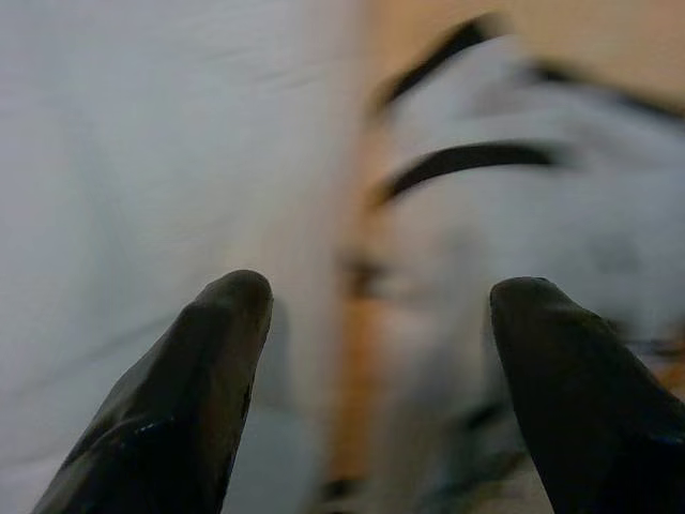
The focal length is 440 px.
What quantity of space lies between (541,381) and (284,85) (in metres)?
0.100

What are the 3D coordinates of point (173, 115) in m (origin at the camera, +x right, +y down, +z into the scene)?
(-0.046, -0.039, 0.118)

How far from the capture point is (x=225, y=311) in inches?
3.11

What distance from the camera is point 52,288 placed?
4.14 inches

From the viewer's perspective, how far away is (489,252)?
0.118 meters

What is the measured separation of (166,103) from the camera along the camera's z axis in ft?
0.385

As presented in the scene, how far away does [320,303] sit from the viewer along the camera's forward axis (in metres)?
0.122

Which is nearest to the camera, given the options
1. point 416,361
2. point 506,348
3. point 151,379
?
point 151,379

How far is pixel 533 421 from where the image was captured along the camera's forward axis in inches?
3.19

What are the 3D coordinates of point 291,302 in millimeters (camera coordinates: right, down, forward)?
(-15, 13, 121)

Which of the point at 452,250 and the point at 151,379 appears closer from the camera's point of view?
the point at 151,379

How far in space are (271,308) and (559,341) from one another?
0.227 ft

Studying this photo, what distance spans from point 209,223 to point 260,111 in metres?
0.035

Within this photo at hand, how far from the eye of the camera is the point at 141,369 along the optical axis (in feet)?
0.218

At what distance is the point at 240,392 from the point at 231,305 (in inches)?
0.63

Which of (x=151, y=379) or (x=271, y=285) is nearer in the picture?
(x=151, y=379)

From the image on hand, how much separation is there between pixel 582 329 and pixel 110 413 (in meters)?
0.075

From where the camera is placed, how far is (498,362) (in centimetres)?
11.6

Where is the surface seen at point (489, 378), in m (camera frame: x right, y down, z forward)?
(0.039, 0.033, 0.117)

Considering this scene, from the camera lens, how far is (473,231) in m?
0.119

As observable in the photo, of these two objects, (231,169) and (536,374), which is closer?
(536,374)

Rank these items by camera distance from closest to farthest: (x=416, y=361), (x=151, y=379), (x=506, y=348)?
(x=151, y=379), (x=506, y=348), (x=416, y=361)

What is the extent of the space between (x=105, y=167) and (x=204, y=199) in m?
0.026
